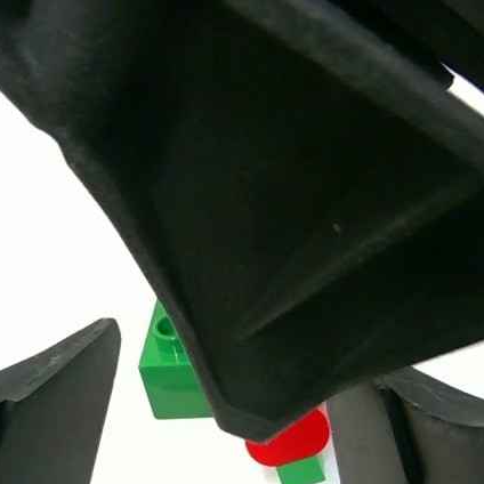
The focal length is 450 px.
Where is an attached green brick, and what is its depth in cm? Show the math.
Position in the image: (305, 473)
Endpoints: (280, 480), (322, 467)
Size in pixels = sqrt((322 - 280)**2 + (480 - 467)**2) = 44 px
Real size ~ 3.1 cm
Depth = focal length * real size / size in pixels = 450 * 3.1 / 44 = 31.7 cm
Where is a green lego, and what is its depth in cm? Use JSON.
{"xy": [174, 382], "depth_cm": 10.0}
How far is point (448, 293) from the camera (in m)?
0.060
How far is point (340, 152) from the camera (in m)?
0.052
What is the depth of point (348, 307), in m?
0.066
